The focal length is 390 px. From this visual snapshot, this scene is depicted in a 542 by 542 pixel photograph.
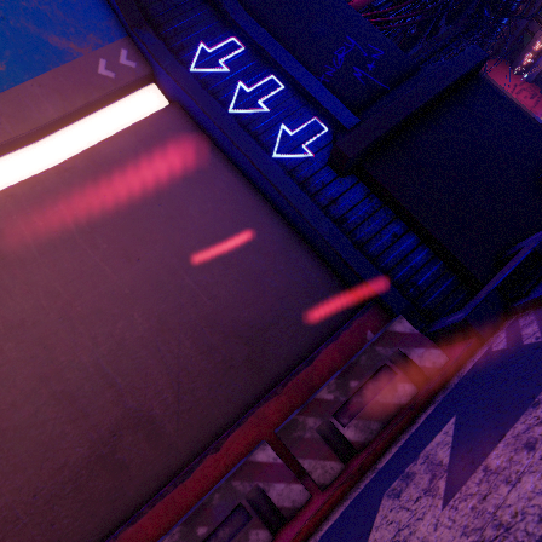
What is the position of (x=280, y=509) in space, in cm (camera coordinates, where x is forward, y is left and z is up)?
(481, -11, -296)

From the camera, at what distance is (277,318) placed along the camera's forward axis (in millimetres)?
7486

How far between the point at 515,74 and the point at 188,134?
52.9 m

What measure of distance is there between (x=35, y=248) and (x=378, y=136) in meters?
6.94

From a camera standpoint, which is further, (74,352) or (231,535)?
(74,352)

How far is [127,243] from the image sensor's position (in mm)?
7698

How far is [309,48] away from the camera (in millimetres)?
9184

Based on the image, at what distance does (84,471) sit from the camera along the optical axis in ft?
19.9

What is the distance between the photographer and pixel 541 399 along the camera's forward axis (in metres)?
3.18

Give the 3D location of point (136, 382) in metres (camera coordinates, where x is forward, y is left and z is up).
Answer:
(6.71, 2.32, -1.93)

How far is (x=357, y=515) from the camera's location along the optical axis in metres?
3.91

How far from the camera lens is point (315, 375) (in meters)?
6.62

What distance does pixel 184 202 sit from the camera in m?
8.14

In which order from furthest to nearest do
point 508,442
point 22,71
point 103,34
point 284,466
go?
point 103,34
point 22,71
point 284,466
point 508,442

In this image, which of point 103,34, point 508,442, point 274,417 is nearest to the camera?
point 508,442

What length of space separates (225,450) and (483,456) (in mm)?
3973

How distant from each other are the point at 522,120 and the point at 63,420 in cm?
1072

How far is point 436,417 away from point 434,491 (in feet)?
4.49

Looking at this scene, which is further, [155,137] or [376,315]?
[155,137]

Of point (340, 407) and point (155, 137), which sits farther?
point (155, 137)

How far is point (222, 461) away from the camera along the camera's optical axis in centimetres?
594

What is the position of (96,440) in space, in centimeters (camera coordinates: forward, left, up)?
(626, 280, -273)

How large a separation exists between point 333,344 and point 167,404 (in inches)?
120
